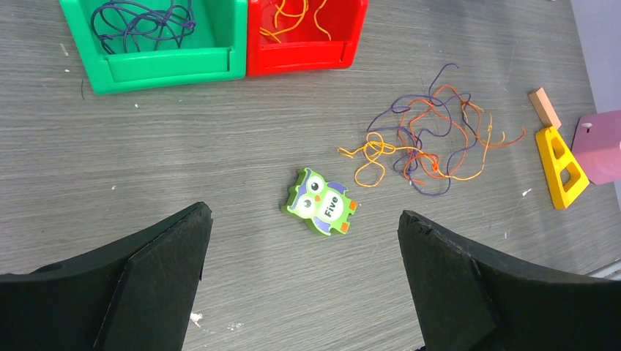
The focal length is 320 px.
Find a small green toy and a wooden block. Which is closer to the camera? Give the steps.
Small green toy: pixel (320, 204), depth ≈ 31.3 cm
Wooden block: pixel (537, 96), depth ≈ 52.2 cm
Comparison: 31.3 < 52.2
Closer to the camera: small green toy
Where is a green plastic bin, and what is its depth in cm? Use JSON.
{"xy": [208, 60], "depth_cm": 26.3}
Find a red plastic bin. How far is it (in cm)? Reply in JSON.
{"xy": [305, 51], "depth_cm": 30.4}
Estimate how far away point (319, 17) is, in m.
0.352
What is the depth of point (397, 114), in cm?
39.9
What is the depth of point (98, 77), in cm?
23.0
